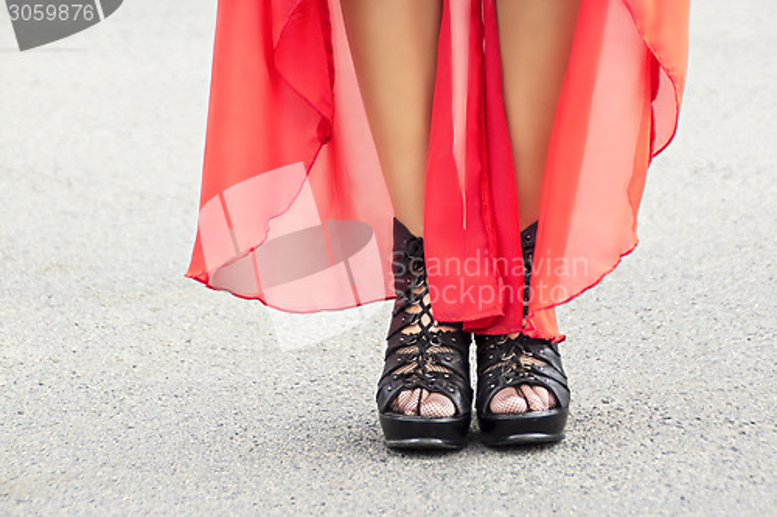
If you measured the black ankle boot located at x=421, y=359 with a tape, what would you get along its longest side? roughly 24 cm
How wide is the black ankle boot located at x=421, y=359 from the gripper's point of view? roughly 9 cm
